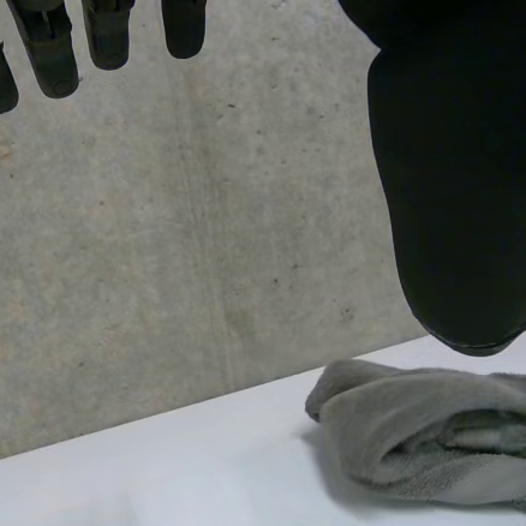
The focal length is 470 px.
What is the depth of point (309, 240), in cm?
74.3
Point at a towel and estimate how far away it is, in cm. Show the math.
Position in the image: (435, 435)
Edge pixels: (441, 502), (460, 372)
Span in the image = sqrt((460 - 441)^2 + (502 - 372)^2) = 131 px
Actual span ≈ 10.8 cm
Distance = focal length * actual span / span in the image = 470 * 10.8 / 131 = 38.7 cm
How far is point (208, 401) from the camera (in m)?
0.708
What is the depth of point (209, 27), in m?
0.686
